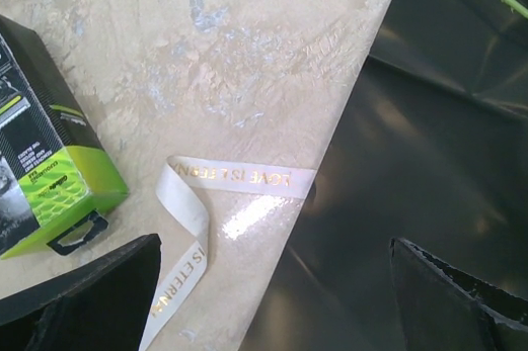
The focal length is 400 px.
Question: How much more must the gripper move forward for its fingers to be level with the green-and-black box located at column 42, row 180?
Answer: 12.1 cm

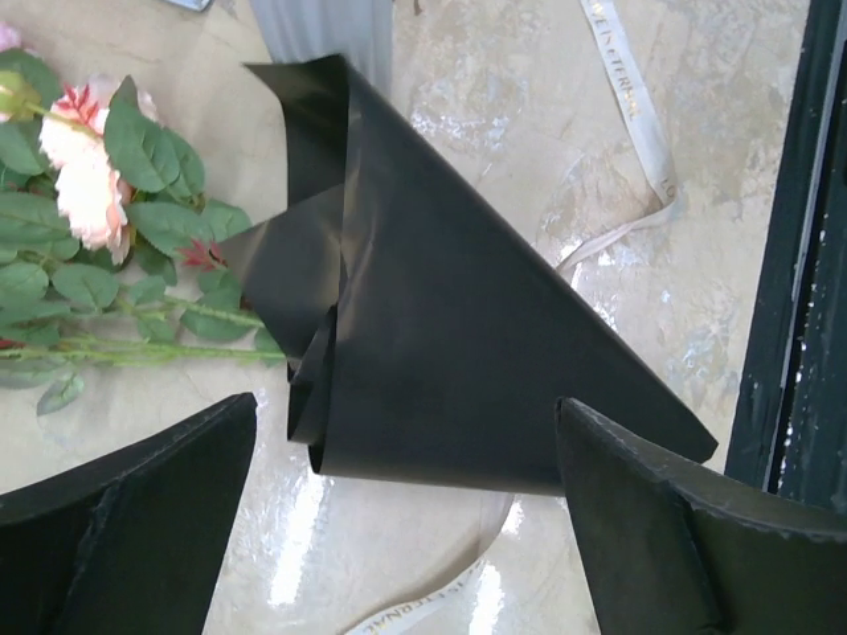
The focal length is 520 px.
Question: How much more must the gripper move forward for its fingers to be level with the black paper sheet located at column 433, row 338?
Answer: 10.1 cm

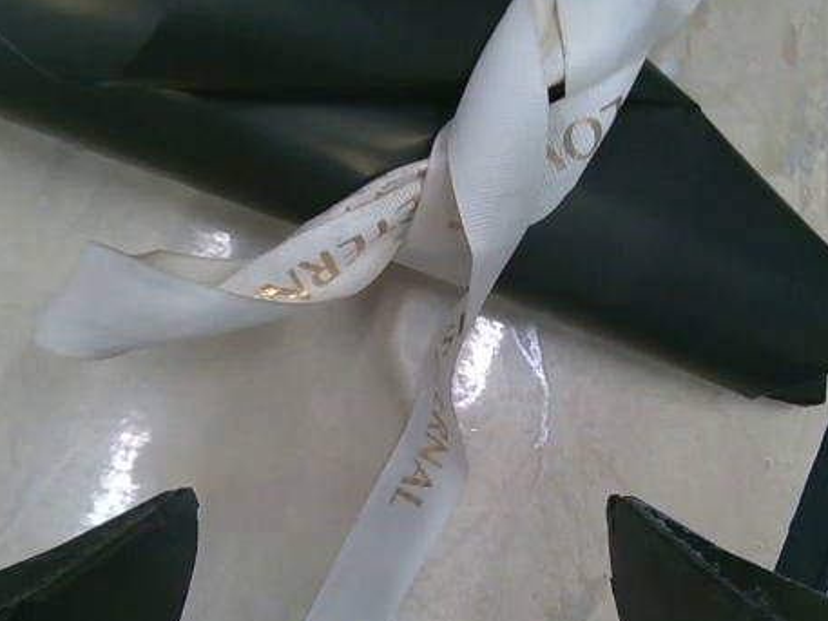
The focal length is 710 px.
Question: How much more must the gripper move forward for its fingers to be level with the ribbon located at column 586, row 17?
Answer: 8.9 cm

